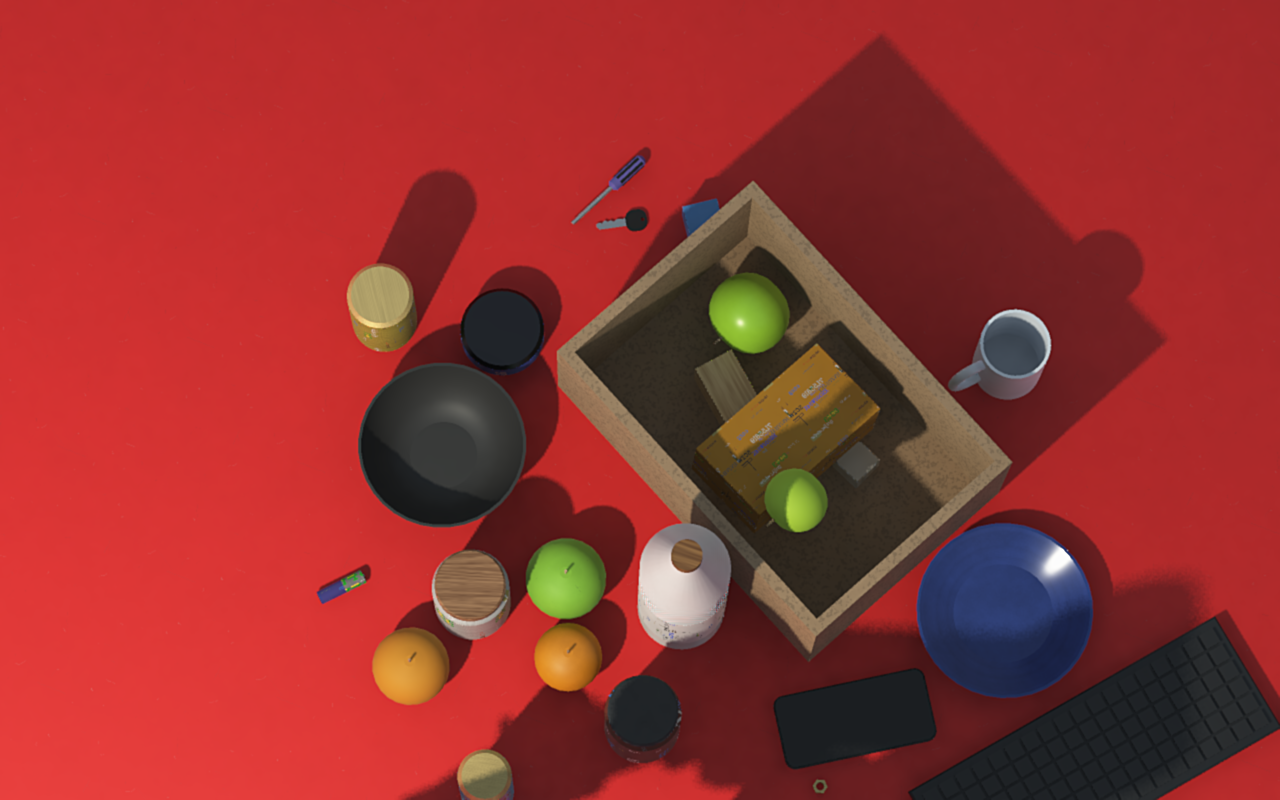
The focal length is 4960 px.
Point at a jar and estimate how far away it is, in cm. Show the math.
Position in the image: (471, 594)
Opposite edges: (434, 599), (509, 589)
Span in pixels = √((509 - 434)² + (599 - 589)²) = 76 px
True span ≈ 7.5 cm
Distance from the camera = focal length · true span / span in pixels = 4960 · 7.5 / 76 = 489.5 cm
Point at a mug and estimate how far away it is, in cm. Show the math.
Position in the image: (1007, 356)
Opposite edges: (986, 392), (1035, 316)
Span in pixels = √((1035 - 986)² + (392 - 316)²) = 90 px
True span ≈ 9.6 cm
Distance from the camera = focal length · true span / span in pixels = 4960 · 9.6 / 90 = 529.1 cm
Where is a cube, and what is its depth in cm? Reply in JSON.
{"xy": [857, 464], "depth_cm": 499.8}
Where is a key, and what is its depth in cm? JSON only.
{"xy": [628, 221], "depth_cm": 507.9}
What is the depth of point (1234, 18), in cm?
513.1
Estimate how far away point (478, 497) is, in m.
5.008
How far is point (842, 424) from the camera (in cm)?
492.9
